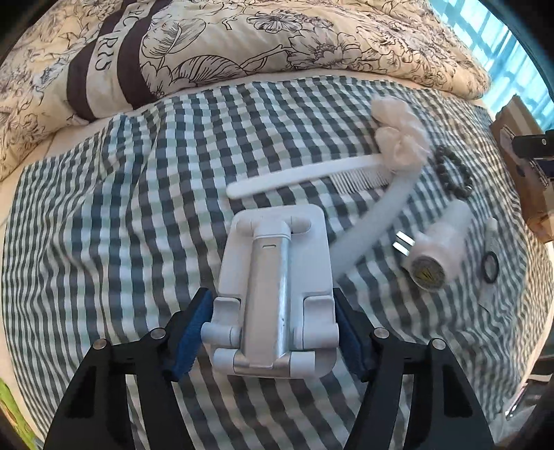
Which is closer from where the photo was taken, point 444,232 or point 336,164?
point 444,232

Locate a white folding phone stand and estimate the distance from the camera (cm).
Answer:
(273, 294), 9.4 cm

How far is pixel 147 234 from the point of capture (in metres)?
0.141

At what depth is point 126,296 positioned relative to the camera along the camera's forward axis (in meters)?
0.122

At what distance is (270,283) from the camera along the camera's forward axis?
97 mm

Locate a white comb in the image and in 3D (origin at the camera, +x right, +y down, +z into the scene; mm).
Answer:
[304,176], at (28, -47, 163)

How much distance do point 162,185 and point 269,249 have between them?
108 millimetres

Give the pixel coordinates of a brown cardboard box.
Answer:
(526, 180)

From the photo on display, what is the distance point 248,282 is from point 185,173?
0.108m

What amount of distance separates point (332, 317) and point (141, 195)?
0.162 metres

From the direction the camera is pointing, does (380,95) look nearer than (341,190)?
No

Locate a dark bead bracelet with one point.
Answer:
(453, 172)

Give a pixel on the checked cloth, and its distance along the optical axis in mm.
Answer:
(121,225), 140 mm

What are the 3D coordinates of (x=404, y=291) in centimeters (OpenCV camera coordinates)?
(10.3, 4.2, 13.6)

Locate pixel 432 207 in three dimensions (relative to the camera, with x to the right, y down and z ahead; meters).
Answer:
(0.161, -0.029, 0.164)

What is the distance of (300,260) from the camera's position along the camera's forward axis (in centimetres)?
11.2

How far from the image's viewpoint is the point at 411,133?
0.145 meters

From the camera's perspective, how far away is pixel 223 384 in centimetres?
11.0

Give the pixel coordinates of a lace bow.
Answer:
(401,138)

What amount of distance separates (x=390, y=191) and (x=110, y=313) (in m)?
0.240

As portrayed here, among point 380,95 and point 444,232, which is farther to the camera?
point 380,95

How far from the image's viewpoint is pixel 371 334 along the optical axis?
72mm

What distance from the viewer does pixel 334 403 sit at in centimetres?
10.4
